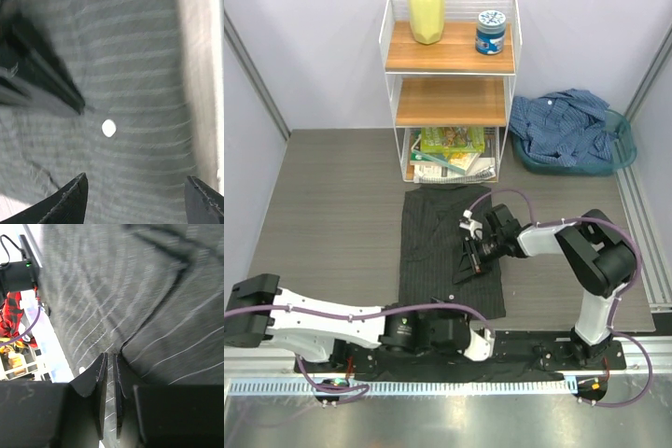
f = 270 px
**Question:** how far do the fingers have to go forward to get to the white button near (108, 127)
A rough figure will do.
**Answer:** ~66 mm

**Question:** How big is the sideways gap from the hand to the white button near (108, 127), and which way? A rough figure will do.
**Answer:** Left: 24 mm

